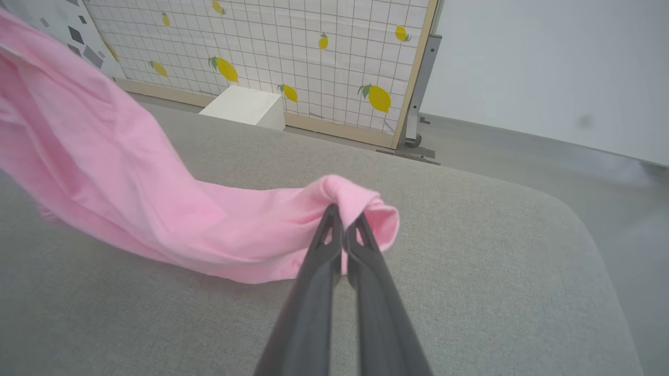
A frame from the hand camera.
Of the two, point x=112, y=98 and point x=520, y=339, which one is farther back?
point x=520, y=339
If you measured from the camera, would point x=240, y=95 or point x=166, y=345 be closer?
point x=166, y=345
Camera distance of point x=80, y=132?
about 140 mm
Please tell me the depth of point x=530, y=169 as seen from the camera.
about 1003 mm
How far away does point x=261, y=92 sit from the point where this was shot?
about 991 mm
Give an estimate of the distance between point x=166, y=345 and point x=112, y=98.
about 247 mm
